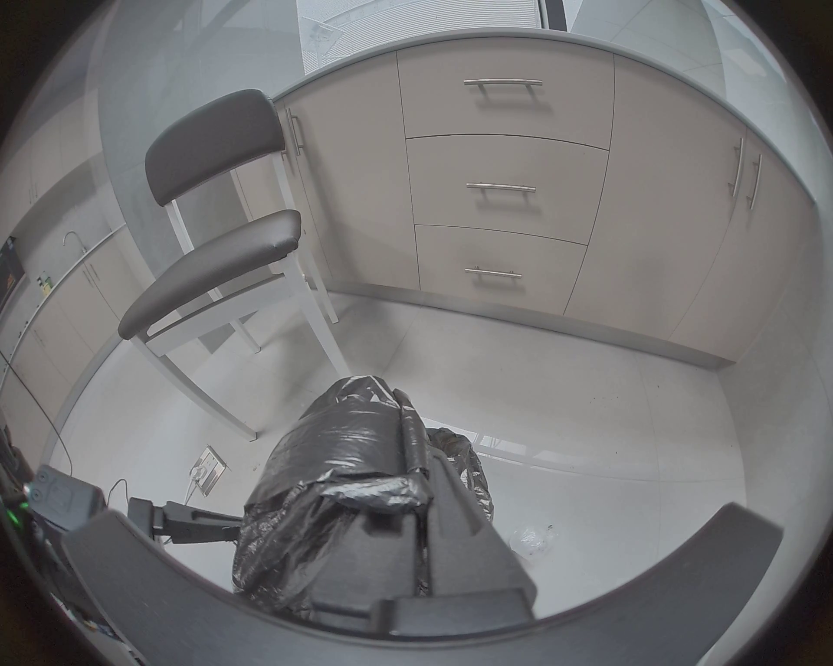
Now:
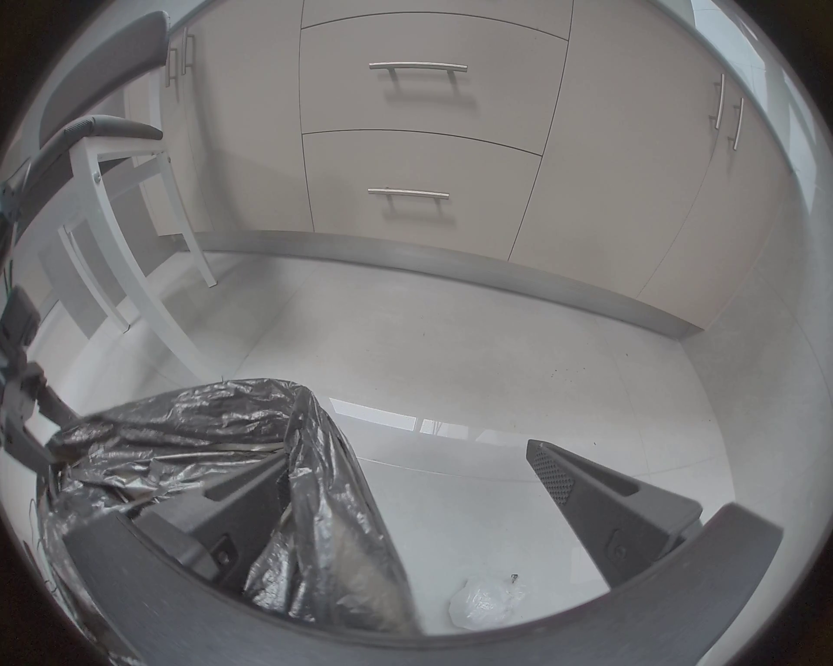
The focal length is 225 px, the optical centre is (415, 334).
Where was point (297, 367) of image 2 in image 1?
[417, 389]
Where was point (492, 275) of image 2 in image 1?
[552, 323]
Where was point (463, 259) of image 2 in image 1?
[530, 311]
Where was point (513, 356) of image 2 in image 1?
[563, 387]
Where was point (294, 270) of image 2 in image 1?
[400, 314]
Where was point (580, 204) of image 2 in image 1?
[617, 276]
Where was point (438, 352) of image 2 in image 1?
[511, 383]
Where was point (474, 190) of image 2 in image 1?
[539, 270]
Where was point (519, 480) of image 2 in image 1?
[558, 470]
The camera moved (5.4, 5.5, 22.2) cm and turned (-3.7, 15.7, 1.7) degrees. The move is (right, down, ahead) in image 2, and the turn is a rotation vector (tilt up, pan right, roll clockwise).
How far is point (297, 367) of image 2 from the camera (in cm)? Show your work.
In image 1: (417, 389)
Lens distortion: too large to triangulate
Estimated depth ≈ 36.9 cm
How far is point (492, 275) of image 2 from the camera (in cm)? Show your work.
In image 1: (552, 323)
Lens distortion: too large to triangulate
Estimated depth ≈ 55.0 cm
